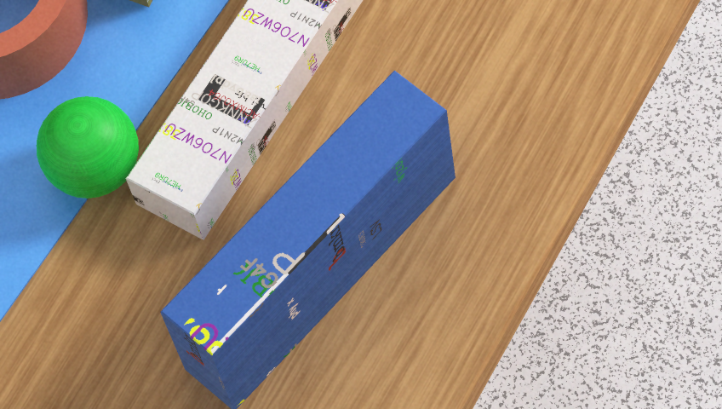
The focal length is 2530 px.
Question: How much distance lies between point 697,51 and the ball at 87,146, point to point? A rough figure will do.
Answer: 0.9 m

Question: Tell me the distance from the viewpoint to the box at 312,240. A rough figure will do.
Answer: 1.3 m

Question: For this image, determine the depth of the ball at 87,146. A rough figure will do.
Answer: 1.4 m

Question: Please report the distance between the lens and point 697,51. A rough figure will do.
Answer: 2.1 m

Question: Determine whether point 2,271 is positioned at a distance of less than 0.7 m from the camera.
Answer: no

